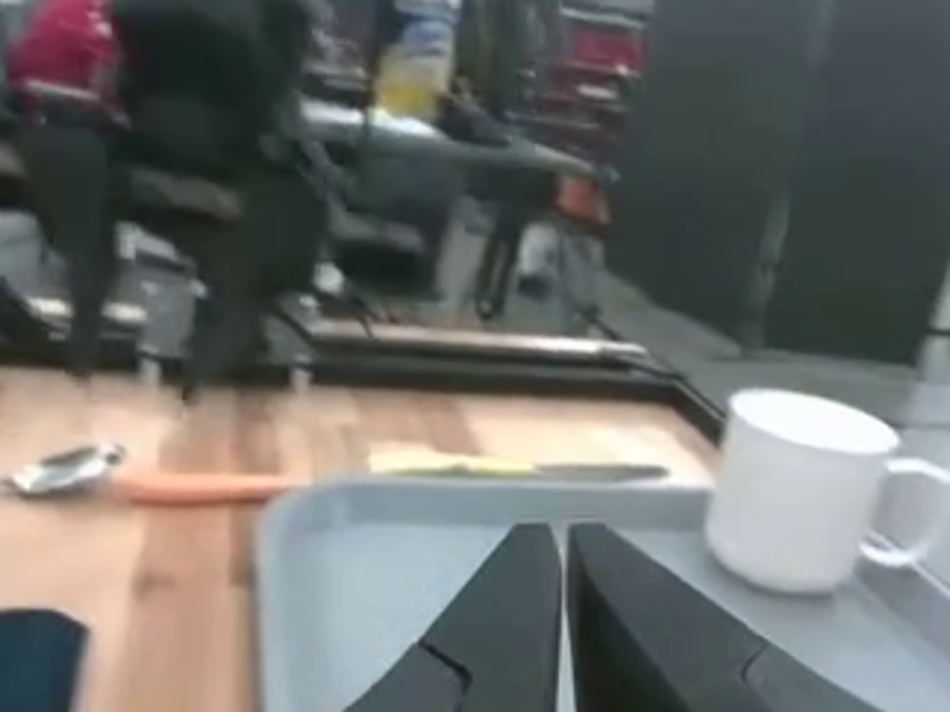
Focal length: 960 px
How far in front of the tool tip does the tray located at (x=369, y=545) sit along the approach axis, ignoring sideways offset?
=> 34.5 cm
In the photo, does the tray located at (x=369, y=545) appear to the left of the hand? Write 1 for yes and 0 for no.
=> 1
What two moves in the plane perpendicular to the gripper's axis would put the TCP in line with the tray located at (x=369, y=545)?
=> 6.3 cm left; 19.4 cm down
